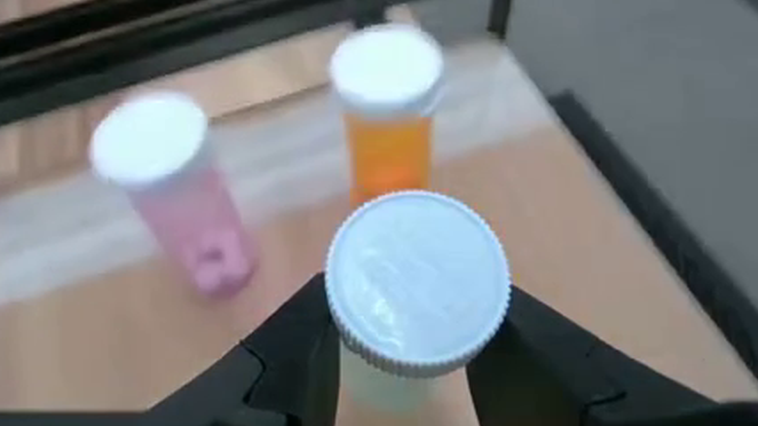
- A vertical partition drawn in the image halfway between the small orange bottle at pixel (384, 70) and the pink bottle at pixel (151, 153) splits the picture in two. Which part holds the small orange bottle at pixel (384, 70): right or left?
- Right
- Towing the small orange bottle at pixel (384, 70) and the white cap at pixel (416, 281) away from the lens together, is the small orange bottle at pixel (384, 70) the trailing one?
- No
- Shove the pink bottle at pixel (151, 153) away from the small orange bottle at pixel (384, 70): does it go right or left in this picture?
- Left
